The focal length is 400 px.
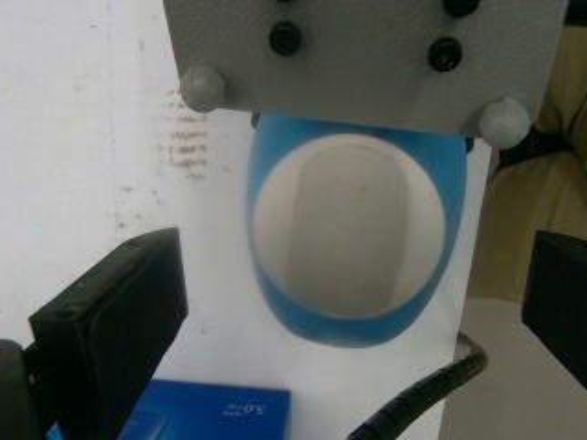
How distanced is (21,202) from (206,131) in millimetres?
174

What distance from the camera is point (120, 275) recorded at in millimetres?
76

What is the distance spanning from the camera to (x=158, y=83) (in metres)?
0.31

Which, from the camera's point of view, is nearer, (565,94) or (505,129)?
(505,129)

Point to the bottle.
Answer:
(351, 244)

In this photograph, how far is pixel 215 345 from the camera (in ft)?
1.18

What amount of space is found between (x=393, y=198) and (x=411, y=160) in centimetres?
1.2

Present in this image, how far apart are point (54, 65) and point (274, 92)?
0.969 feet

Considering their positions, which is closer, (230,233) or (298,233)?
(298,233)

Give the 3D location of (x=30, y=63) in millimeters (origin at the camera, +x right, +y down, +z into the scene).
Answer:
(-206, -123, 321)

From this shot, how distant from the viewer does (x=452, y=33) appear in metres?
0.08

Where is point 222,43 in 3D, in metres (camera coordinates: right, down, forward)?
(-0.018, -0.044, 0.100)

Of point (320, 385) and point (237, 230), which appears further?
point (320, 385)

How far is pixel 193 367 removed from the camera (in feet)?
1.21

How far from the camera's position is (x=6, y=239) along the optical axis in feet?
1.17

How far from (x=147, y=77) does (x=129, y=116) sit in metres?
0.03

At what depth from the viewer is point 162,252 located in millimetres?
89

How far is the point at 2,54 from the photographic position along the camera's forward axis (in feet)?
1.06
